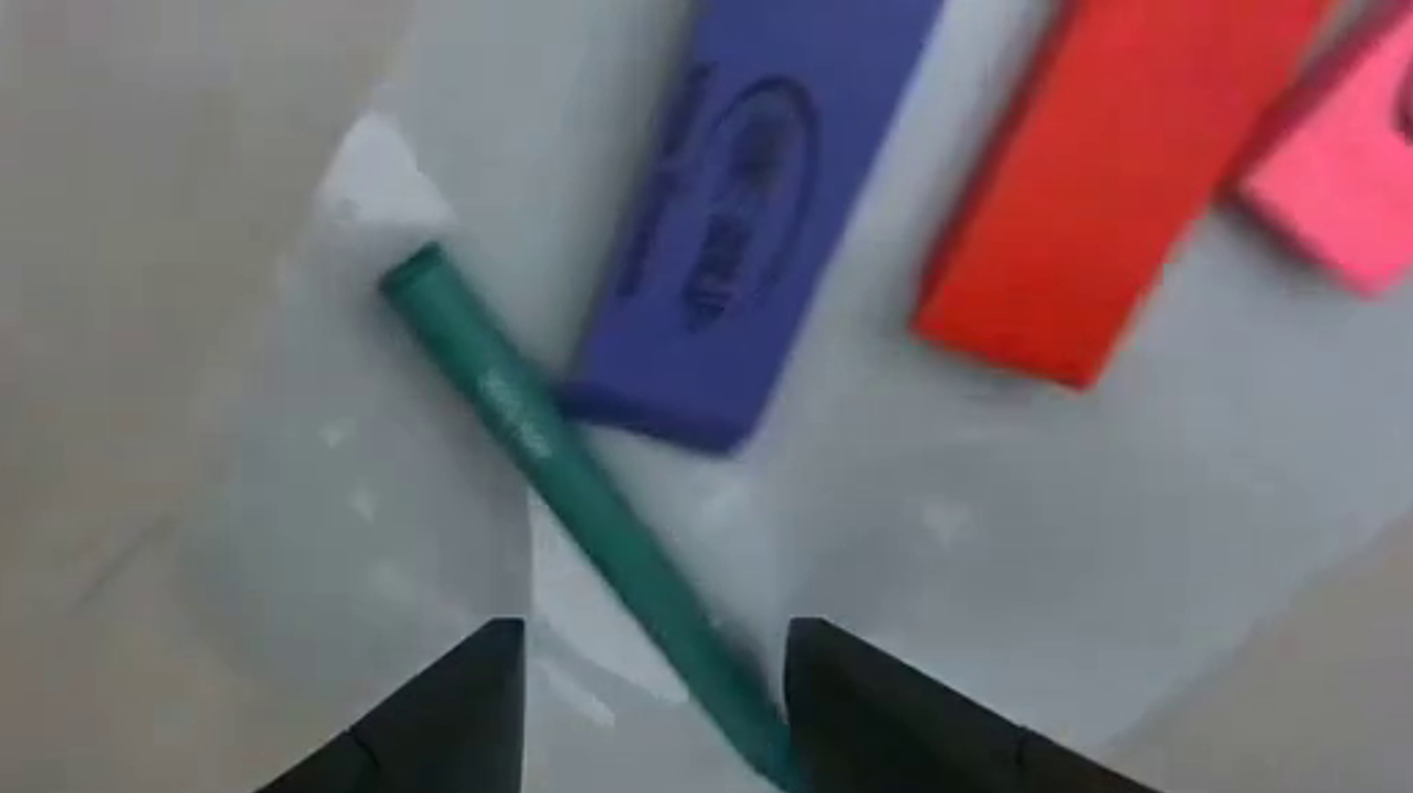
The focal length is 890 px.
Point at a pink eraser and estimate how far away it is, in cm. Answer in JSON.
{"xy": [1389, 166], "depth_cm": 8.6}
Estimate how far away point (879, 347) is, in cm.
10.0
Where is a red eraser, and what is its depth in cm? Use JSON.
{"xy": [1101, 179], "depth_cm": 8.8}
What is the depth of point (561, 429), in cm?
10.3
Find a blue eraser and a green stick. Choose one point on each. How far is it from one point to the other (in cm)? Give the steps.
Blue eraser: pixel (758, 234), depth: about 9.1 cm
Green stick: pixel (580, 509), depth: about 10.6 cm
Offset across the image: about 3.4 cm
Depth offset = 10.6 - 9.1 = 1.5 cm
Distance = sqrt(offset across the image^2 + depth offset^2) = sqrt(3.4^2 + 1.5^2) = 3.7 cm
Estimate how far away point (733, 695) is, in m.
0.118
